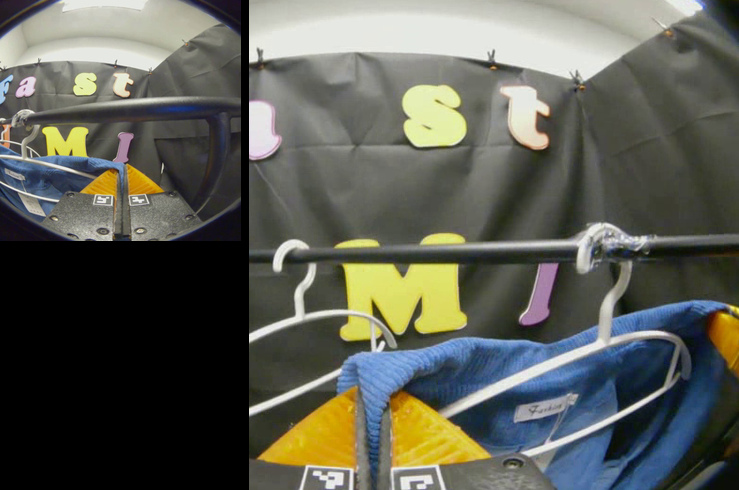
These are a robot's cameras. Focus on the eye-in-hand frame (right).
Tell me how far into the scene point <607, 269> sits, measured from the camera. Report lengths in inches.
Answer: 38.4 inches.
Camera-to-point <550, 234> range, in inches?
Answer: 33.7 inches.
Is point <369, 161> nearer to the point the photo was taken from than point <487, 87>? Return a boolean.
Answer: True
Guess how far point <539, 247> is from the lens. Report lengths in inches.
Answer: 7.8 inches.
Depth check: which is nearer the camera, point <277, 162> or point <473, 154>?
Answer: Point <277, 162>.
